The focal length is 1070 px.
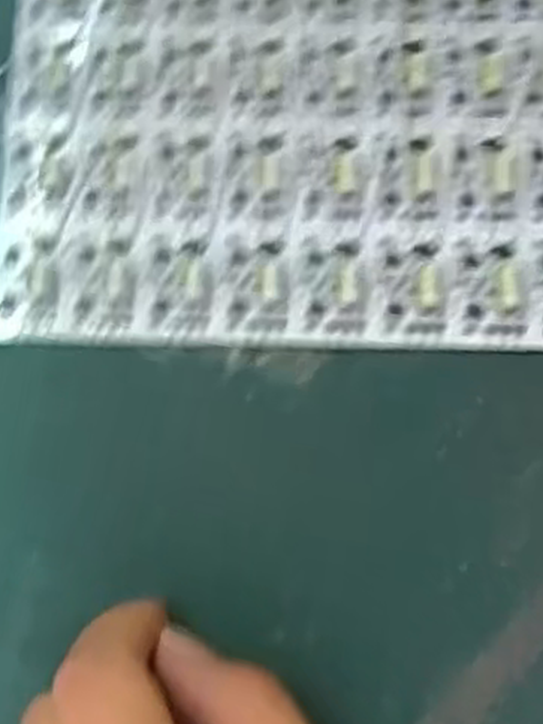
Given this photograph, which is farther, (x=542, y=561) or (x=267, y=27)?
(x=267, y=27)

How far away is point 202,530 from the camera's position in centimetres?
29.5

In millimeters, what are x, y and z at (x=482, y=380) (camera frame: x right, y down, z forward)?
(58, 5, 305)

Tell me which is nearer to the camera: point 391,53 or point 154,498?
point 154,498

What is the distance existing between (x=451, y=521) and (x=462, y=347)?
0.157ft

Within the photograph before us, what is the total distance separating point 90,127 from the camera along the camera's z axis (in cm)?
32.5

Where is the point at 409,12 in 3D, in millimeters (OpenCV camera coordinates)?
(44, -111, 338)

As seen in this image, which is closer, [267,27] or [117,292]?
[117,292]

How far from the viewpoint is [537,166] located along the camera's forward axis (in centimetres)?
32.3

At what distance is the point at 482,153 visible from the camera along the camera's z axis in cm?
32.4

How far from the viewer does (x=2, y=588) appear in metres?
0.287

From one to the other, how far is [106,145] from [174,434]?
0.092 meters

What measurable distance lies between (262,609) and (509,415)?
8.5 centimetres

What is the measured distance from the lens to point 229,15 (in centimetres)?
33.6

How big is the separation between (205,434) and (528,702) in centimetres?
10.5

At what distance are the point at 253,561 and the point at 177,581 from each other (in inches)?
0.82

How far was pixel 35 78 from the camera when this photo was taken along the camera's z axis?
1.080 feet

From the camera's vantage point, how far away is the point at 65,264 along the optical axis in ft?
1.024

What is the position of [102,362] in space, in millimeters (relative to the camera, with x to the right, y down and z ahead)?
(-48, 0, 306)

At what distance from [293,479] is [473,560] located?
0.167ft

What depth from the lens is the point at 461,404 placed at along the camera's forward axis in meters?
0.303
